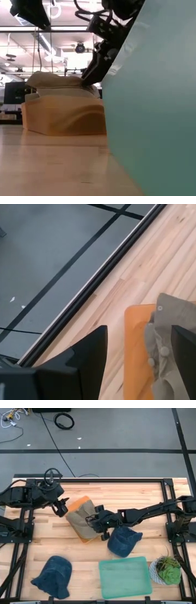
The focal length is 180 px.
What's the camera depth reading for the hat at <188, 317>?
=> Roughly 25.2 cm.
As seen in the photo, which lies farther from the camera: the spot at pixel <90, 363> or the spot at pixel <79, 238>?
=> The spot at pixel <79, 238>.
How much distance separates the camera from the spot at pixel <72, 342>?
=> Roughly 44.9 cm.
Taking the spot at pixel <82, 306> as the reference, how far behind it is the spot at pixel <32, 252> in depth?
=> Roughly 180.1 cm.
